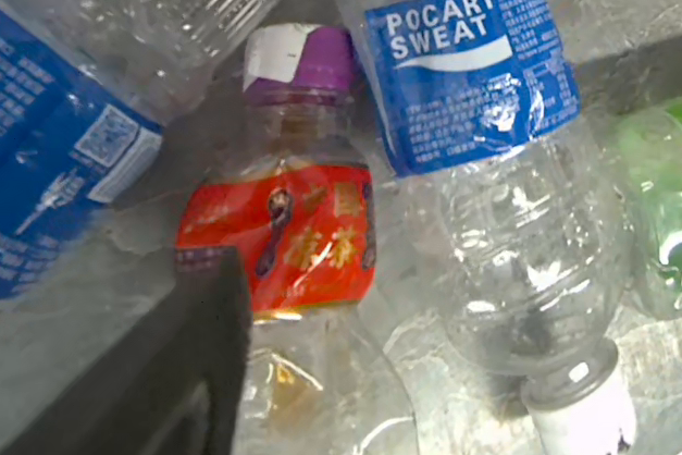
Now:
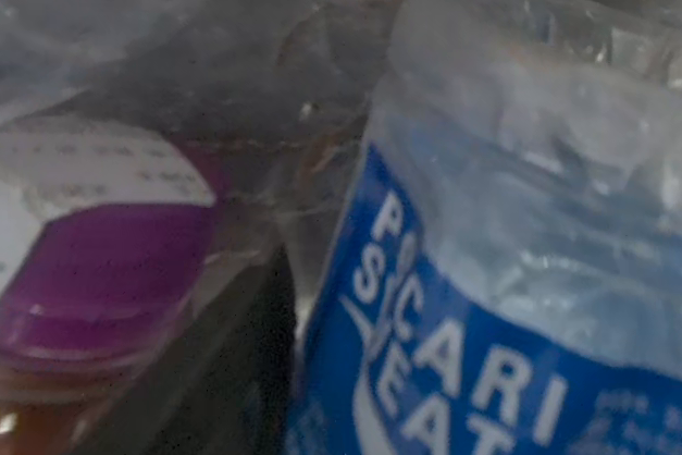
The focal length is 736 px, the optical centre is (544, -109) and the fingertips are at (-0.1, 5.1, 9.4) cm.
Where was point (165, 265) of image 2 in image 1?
[348, 53]
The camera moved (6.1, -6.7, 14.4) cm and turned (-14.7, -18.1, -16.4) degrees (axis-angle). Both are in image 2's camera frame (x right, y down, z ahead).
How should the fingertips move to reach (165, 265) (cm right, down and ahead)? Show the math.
Same point in image 1: (348, 53)
Lens distortion: small
Corrected for the turn = (348, 53) rotated by (14.7, 18.1, 16.4) degrees = (575, -166)
Shift in y = -166 − 265 = -431 px
Pixels from centre = -166 − (-109) = -57 px
Depth = (focal length × move down − pixels from centre × move ahead) ÷ shift = (736 × (-6.7) − (-57) × 14.4) ÷ (-431) = (-4931.2 − (-820.8)) ÷ (-431) = -4110.4 ÷ (-431) = 9.5 cm
Right of the camera ≈ -4.9 cm
Down from the camera ≈ 4.5 cm
Offset = (right, down, depth) − fingertips = (-4.9, 4.5, 9.5) − (-0.1, 5.1, 9.4) = (-4.8, -0.6, 0.1) cm
Between the fingers? maybe
